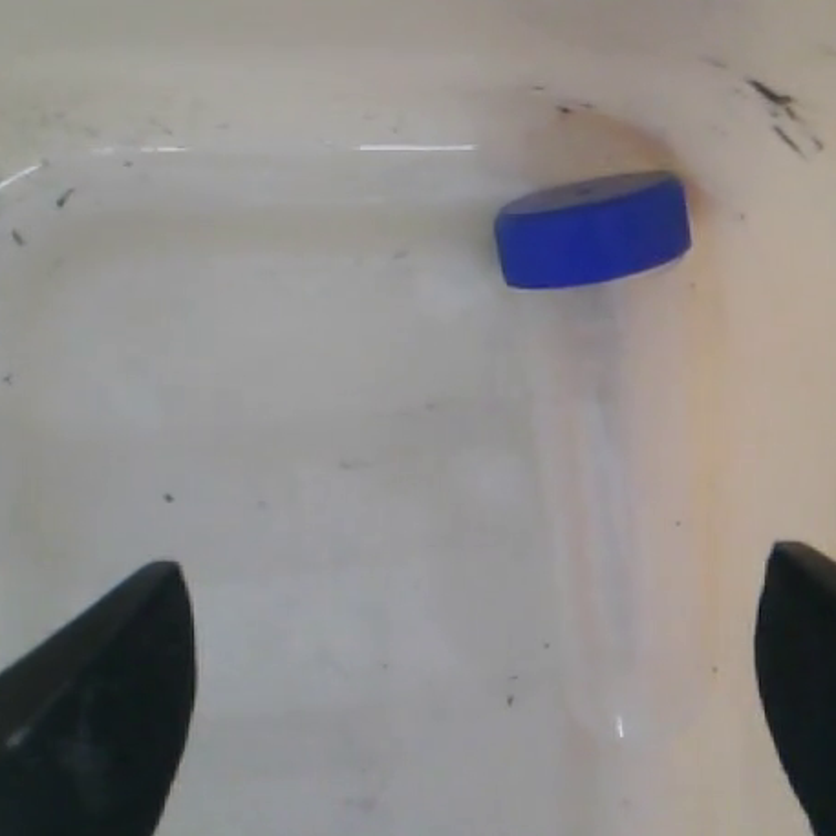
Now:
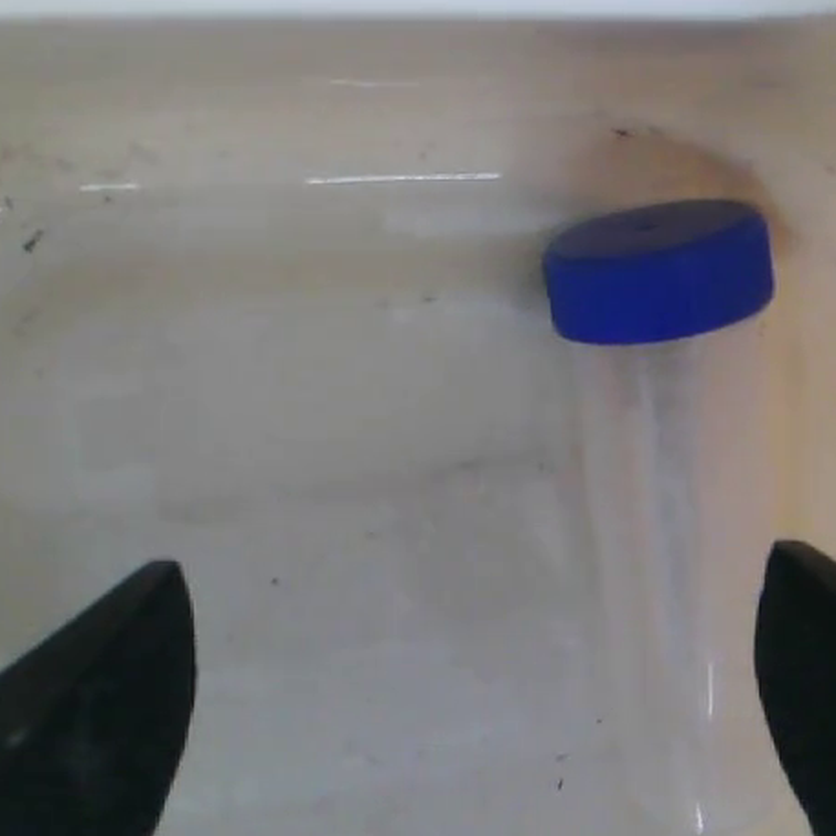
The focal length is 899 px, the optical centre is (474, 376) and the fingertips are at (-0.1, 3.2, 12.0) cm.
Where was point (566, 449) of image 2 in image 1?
[516, 390]
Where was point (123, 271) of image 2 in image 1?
[140, 224]
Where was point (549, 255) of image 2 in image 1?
[500, 215]
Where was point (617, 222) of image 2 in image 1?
[561, 189]
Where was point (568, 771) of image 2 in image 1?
[518, 688]
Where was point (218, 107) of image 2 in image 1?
[224, 76]
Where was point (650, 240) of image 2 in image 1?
[585, 201]
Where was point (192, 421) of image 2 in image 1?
[197, 361]
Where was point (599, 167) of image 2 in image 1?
[546, 142]
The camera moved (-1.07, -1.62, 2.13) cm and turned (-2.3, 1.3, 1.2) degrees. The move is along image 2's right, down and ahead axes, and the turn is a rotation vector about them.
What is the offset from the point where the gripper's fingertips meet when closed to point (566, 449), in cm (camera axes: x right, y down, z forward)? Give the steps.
Match in image 1: (516, 390)
Lens distortion: small
Corrected for the turn = (516, 390) rotated by (2.3, -1.3, -1.2) degrees = (495, 353)
Shift in y = 353 − 449 = -96 px
Pixels from centre = 353 − 376 = -23 px
Depth = (focal length × move down − pixels from centre × move ahead) / shift = (899 × (-1.62) − (-23) × 2.13) / (-96) = (-1456.38 − (-48.99)) / (-96) = -1407.39 / (-96) = 14.7 cm
Right of the camera = (x − centre x) × depth / focal length = (566 − 474) × 14.7 / 899 = 1.5 cm
Down from the camera = (y − centre y) × depth / focal length = (449 − 376) × 14.7 / 899 = 1.2 cm
From the fingertips = (right, down, depth) − fingertips = (1.5, 1.2, 14.7) − (-0.1, 3.2, 12.0) = (1.6, -2.0, 2.7) cm
Between the fingers? no
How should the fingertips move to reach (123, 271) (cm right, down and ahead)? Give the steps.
Match in image 1: (140, 224)
Lens distortion: small
Corrected for the turn = (140, 224) rotated by (2.3, -1.3, -1.2) degrees = (110, 192)
Shift in y = 192 − 271 = -79 px
Pixels from centre = 192 − 376 = -184 px
Depth = (focal length × move down − pixels from centre × move ahead) / shift = (899 × (-1.62) − (-184) × 2.13) / (-79) = (-1456.38 − (-391.92)) / (-79) = -1064.46 / (-79) = 13.5 cm
Right of the camera = (x − centre x) × depth / focal length = (123 − 474) × 13.5 / 899 = -5.3 cm
Down from the camera = (y − centre y) × depth / focal length = (271 − 376) × 13.5 / 899 = -1.6 cm
From the fingertips = (right, down, depth) − fingertips = (-5.3, -1.6, 13.5) − (-0.1, 3.2, 12.0) = (-5.2, -4.8, 1.5) cm
Between the fingers? no
